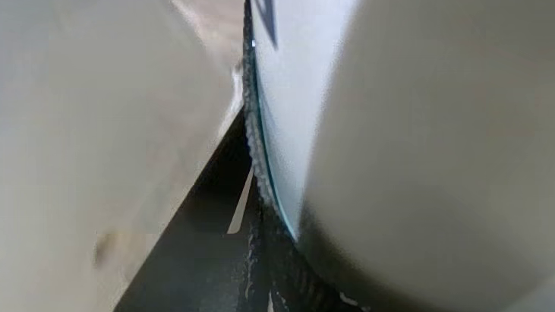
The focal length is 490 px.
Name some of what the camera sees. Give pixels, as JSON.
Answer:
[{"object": "white bottle", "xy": [500, 73]}]

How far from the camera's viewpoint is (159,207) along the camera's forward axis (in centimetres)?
28.3

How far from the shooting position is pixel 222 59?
1.146ft

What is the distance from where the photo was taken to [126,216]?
26.7 cm

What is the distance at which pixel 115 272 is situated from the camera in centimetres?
26.2

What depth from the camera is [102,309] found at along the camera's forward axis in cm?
25.8
